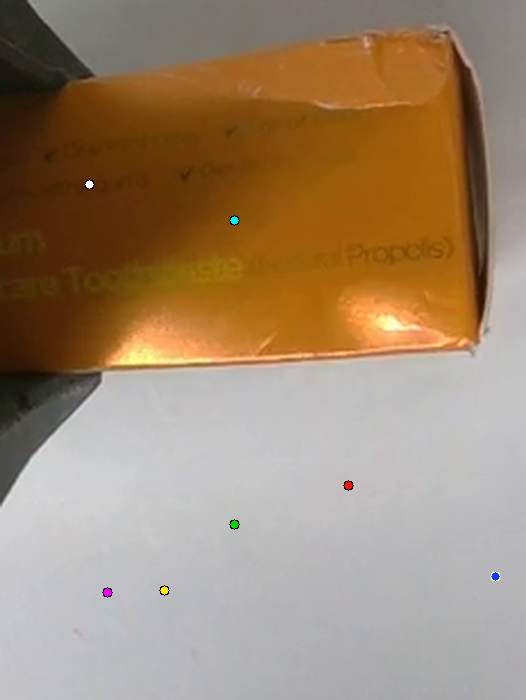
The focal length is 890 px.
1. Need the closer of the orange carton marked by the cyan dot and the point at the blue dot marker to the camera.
the orange carton marked by the cyan dot
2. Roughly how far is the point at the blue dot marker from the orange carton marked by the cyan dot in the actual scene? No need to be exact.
12 cm
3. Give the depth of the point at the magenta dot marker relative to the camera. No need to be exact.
21 cm
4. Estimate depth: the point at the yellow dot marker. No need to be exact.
21 cm
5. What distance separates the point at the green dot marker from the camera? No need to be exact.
20 cm
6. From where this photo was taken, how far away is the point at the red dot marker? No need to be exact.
19 cm
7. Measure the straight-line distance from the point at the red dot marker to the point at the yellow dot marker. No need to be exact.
5 cm
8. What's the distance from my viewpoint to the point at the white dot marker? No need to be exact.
11 cm
